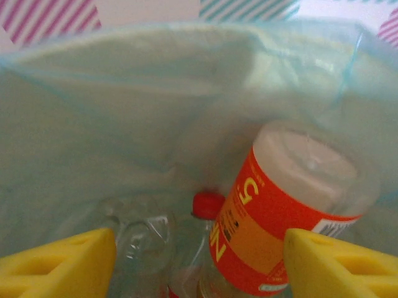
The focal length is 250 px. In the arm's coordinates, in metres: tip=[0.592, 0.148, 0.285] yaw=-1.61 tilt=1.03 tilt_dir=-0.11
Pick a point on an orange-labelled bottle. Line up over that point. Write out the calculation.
Orange-labelled bottle: at (277, 214)
Going straight down, the gripper lands at: (183, 274)
Offset right in the image ≈ 0.036 m
Offset up in the image ≈ 0.013 m
Image right, in the arm's axes = (cos(yaw), sin(yaw)) = (cos(-1.61), sin(-1.61)) = (-0.039, -0.999)
Image up, in the arm's axes = (-sin(yaw), cos(yaw)) = (0.999, -0.039)
Move = offset right * image right + offset up * image up = 0.036 * (-0.039, -0.999) + 0.013 * (0.999, -0.039) = (0.012, -0.036) m
Target = tip + move = (0.592, 0.148) + (0.012, -0.036) = (0.604, 0.112) m
Length of the move = sqrt(0.012^2 + (-0.036)^2) = 0.038 m
Lined up before moving (within 0.02 m)? 0.038 >= 0.02, so no
